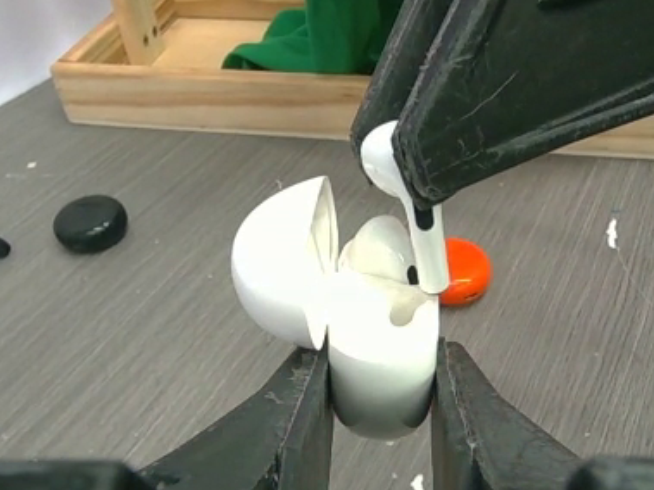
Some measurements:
The red-orange round case at pixel 466,271 and the black round case at pixel 90,223: which is further from the camera?
the black round case

Can you tell me whether the white charging case at pixel 383,351 or the point at 521,483 is closer to the camera?
the point at 521,483

Which is closer to the camera if you compare the point at 176,9 and the point at 383,230?
the point at 383,230

Find the distance between the point at 21,387 and the camera. (Unit: cm)
about 39.4 cm

With the point at 225,264 as zero, what's the depth of the point at 99,76, in cm?
about 12.1 cm

